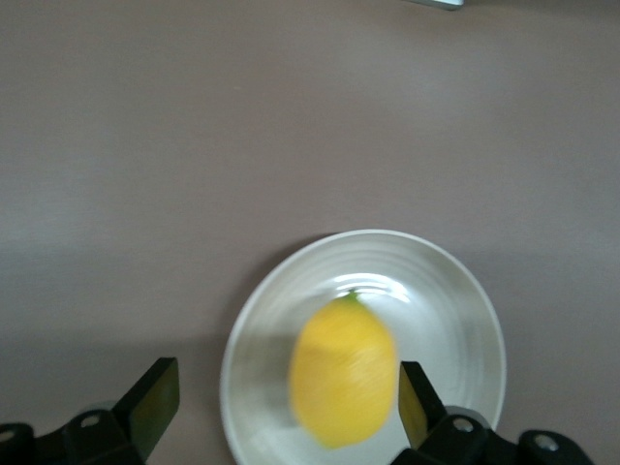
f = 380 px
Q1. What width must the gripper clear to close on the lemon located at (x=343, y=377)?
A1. 0.073 meters, roughly.

